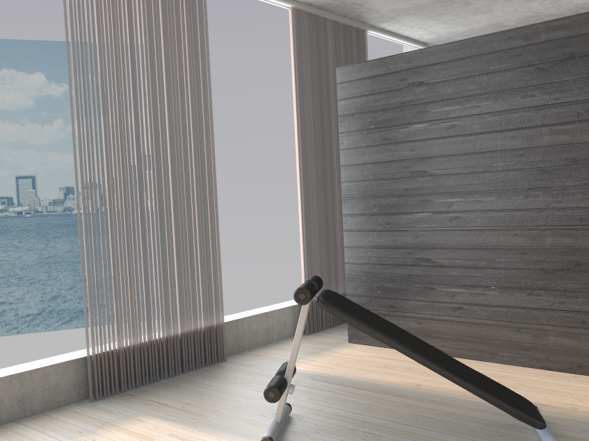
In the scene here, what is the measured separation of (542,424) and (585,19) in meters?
2.34

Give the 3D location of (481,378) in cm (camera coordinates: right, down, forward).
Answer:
(88, 74, 289)

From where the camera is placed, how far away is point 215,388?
3.80 meters

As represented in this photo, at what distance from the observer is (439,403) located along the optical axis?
334 cm

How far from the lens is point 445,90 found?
419 cm

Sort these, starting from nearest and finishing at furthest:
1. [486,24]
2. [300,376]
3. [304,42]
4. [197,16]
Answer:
[300,376], [197,16], [304,42], [486,24]

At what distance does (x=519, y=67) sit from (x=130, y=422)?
311 cm

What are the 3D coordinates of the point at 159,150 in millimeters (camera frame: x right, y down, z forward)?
(-885, -460, 4051)

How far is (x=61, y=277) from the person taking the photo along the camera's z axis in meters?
31.5

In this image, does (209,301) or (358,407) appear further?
(209,301)

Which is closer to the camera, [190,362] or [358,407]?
[358,407]

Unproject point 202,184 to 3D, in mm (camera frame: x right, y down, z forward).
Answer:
(-651, -254, 4342)

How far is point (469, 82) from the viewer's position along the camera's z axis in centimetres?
408

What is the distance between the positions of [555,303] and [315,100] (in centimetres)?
261

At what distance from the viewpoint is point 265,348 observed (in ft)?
15.7

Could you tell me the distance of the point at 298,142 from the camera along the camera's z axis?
16.8 feet

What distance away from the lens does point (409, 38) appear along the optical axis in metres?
6.45

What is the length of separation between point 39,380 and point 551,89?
3455 millimetres

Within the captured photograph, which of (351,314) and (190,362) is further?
(190,362)

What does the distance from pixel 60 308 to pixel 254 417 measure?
30.8 m

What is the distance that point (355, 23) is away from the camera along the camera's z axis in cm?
571

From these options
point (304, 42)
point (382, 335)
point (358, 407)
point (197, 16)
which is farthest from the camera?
point (304, 42)

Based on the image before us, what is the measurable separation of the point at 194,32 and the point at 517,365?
10.2ft
